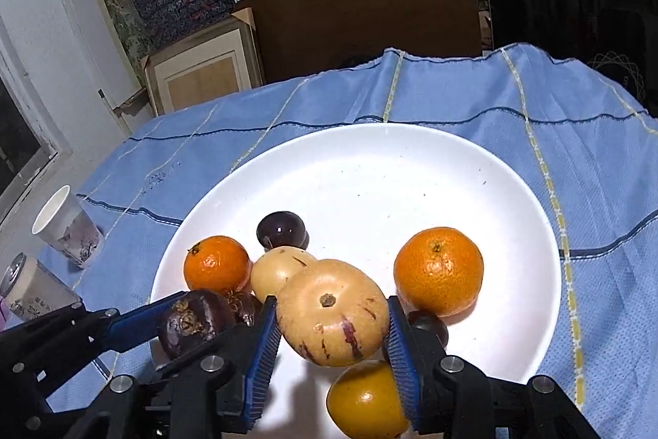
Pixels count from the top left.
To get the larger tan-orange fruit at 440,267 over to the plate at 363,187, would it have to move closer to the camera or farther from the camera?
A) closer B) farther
B
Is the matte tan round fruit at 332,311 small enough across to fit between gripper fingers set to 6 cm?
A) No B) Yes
B
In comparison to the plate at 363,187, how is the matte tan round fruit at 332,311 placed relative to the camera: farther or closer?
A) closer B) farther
A
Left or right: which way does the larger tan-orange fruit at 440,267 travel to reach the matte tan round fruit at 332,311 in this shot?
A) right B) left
B
